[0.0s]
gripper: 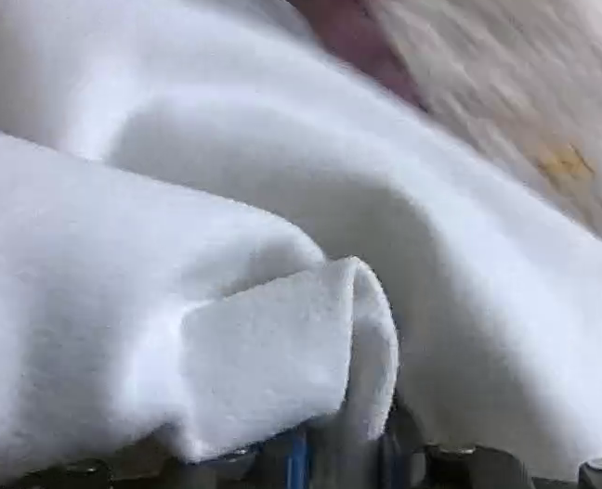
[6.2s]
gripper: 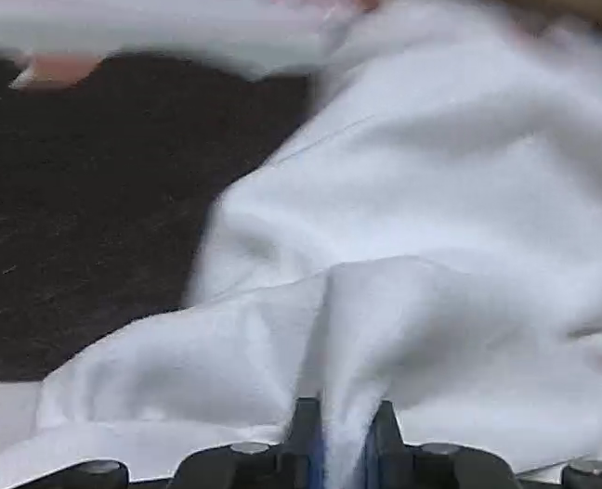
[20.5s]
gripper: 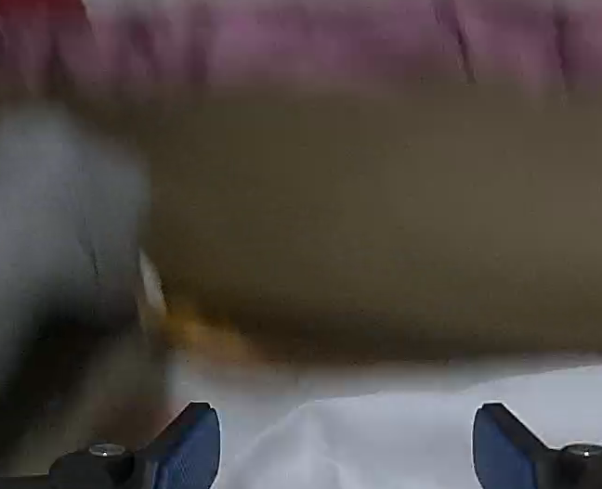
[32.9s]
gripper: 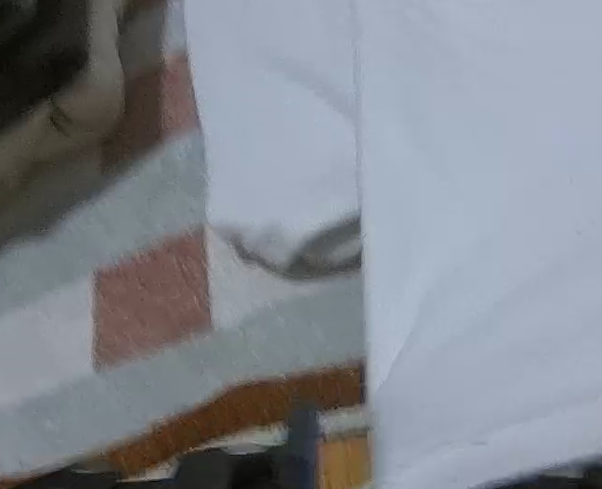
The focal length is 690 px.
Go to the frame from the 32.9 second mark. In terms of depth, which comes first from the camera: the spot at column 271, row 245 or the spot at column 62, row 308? The spot at column 271, row 245
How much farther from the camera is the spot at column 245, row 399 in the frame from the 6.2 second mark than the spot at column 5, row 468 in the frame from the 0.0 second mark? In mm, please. 76 mm
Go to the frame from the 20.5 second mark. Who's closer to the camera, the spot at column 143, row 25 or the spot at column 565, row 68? The spot at column 565, row 68
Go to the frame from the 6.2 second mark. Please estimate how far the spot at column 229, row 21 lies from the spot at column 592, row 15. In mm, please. 470 mm
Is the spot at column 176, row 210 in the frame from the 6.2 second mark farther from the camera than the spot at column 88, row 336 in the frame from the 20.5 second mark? Nope
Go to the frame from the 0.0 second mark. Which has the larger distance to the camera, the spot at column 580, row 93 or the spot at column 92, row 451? The spot at column 580, row 93
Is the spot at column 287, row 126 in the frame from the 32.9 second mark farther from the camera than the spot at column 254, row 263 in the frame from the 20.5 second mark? Nope
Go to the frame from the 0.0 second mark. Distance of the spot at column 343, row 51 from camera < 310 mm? Nope
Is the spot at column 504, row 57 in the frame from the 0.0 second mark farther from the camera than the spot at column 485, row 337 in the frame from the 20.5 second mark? Yep
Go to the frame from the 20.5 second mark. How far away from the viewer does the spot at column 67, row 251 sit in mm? 320 mm
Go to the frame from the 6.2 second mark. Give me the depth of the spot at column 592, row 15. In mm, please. 674 mm
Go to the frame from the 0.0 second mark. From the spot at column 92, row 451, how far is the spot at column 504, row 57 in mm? 559 mm
